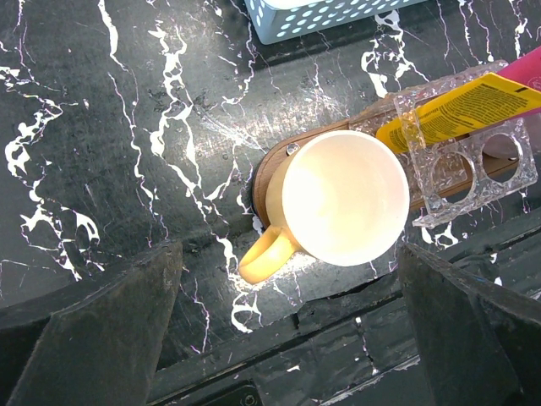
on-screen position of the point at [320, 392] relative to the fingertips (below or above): Below.
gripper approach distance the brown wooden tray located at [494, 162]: 19 centimetres.
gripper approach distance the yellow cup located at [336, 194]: 7 centimetres.
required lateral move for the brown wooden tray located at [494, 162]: Right.
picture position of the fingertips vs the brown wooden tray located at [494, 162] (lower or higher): Lower.
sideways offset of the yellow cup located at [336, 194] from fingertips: 3 centimetres right.
